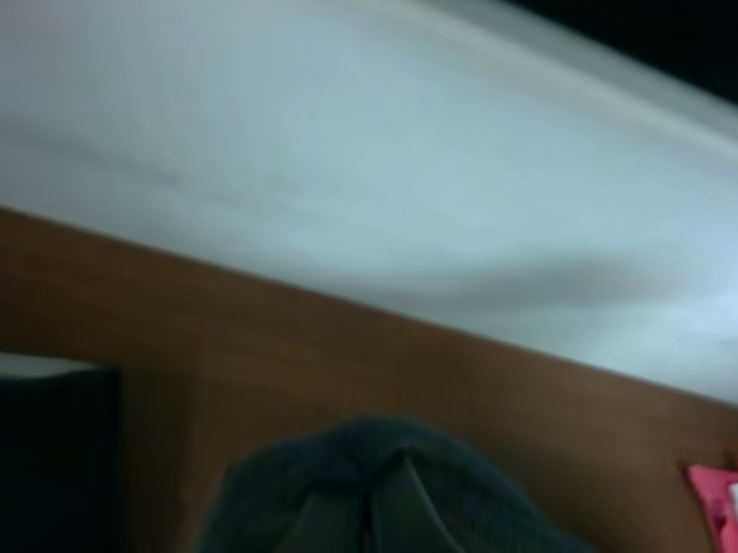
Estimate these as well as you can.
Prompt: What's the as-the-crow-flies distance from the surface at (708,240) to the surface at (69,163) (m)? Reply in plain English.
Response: A string stretched from the surface at (708,240) to the surface at (69,163) would measure 0.695 m.

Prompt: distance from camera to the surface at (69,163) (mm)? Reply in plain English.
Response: Looking through the camera, the surface at (69,163) is about 520 mm away.

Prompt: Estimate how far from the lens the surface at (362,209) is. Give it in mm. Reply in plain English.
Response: Relative to the camera, the surface at (362,209) sits at a depth of 548 mm.

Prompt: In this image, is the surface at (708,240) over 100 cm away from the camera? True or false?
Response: false

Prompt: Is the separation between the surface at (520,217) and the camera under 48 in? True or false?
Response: true

